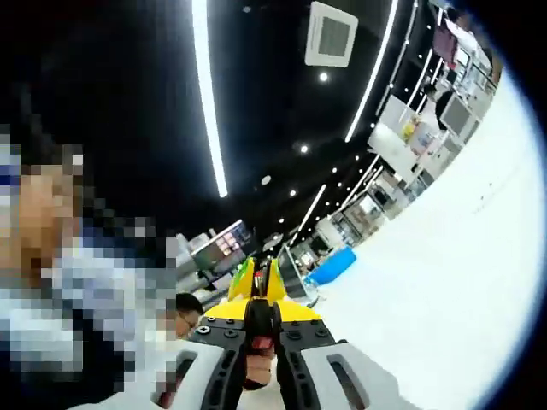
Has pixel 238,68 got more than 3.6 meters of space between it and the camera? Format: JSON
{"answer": false}
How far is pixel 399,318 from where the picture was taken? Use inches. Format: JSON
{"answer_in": 6.2}
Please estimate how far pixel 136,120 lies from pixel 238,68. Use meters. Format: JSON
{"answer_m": 1.467}
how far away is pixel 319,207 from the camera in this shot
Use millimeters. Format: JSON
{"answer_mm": 5656}
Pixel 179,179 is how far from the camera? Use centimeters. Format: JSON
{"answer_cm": 274.9}
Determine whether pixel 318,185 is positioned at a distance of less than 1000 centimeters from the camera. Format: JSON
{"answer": true}
